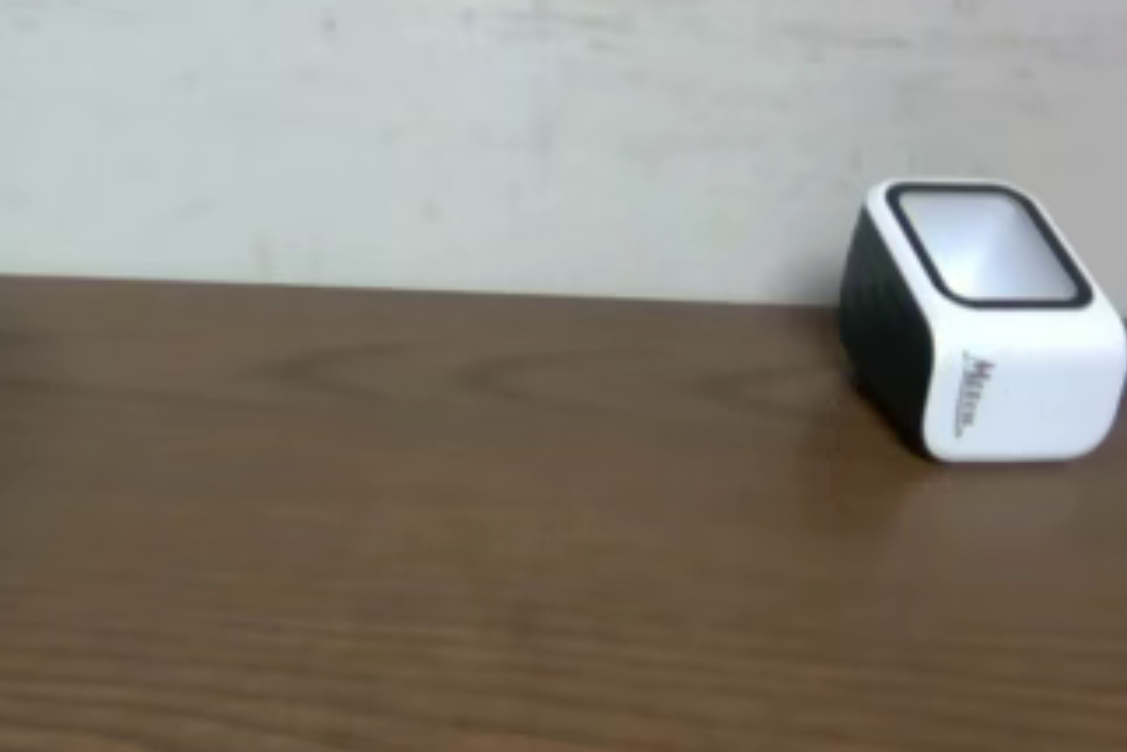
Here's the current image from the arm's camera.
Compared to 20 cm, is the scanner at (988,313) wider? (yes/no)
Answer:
no
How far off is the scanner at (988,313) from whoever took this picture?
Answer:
464 mm
